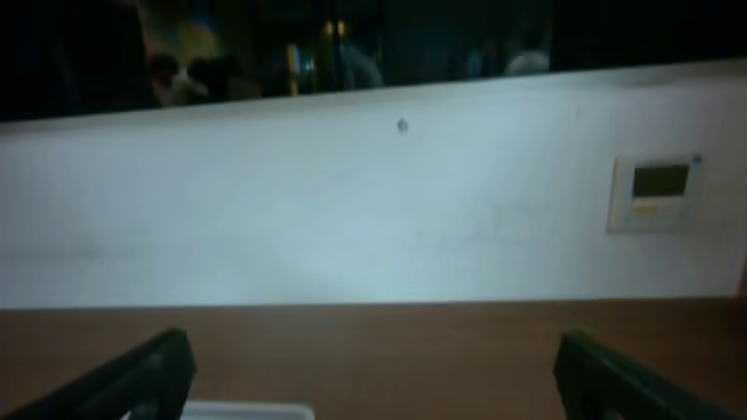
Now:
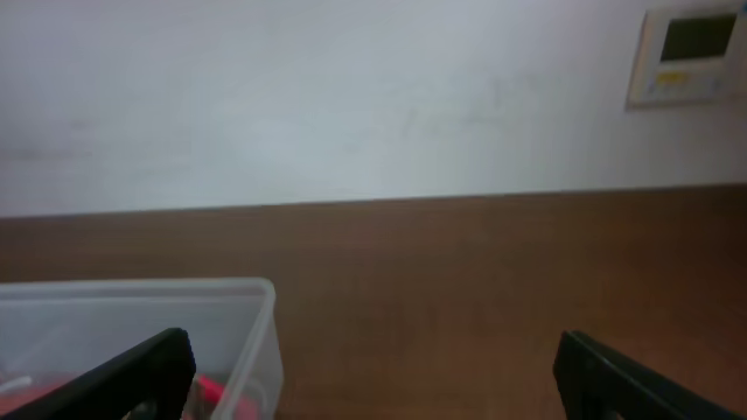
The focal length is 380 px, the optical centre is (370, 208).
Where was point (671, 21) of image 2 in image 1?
[636, 168]
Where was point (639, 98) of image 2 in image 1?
[617, 225]
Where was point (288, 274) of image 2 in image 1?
[313, 380]
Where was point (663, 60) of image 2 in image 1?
[634, 196]
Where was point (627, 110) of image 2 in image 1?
[607, 234]
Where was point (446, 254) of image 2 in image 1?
[452, 365]
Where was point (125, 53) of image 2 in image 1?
[182, 175]
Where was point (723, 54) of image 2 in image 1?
[682, 194]
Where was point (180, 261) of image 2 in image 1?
[215, 361]
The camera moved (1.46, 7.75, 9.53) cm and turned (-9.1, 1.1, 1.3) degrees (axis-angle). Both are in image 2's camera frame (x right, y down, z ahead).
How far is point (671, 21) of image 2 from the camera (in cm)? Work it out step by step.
Match in image 1: (636, 168)
Lens distortion: small
Corrected for the turn = (636, 168) rotated by (9.1, -1.1, -1.3) degrees = (632, 100)
Disparity in y = 100 - 21 = 79 px
Pixels from centre = 100 - 208 = -108 px
Depth = (focal length * move down - pixels from centre * move ahead) / disparity = (380 * 7.75 - (-108) * 9.53) / 79 = (2945 - (-1029.24)) / 79 = 3974.24 / 79 = 50.3 cm
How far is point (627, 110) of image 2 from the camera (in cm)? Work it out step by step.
Match in image 1: (607, 234)
Lens distortion: small
Corrected for the turn = (607, 234) rotated by (9.1, -1.1, -1.3) degrees = (597, 168)
Disparity in y = 168 - 110 = 58 px
Pixels from centre = 168 - 208 = -40 px
Depth = (focal length * move down - pixels from centre * move ahead) / disparity = (380 * 7.75 - (-40) * 9.53) / 58 = (2945 - (-381.2)) / 58 = 3326.2 / 58 = 57.3 cm
